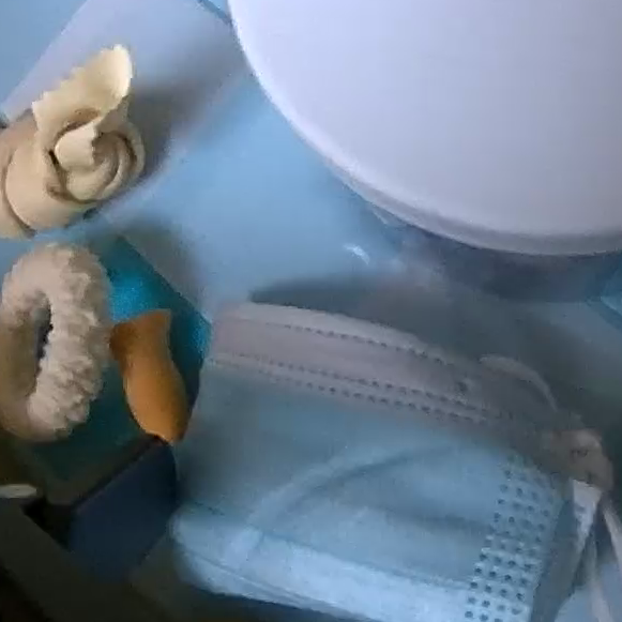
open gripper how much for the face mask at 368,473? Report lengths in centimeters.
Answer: 4.6
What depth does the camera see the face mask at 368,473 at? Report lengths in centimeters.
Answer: 12.1
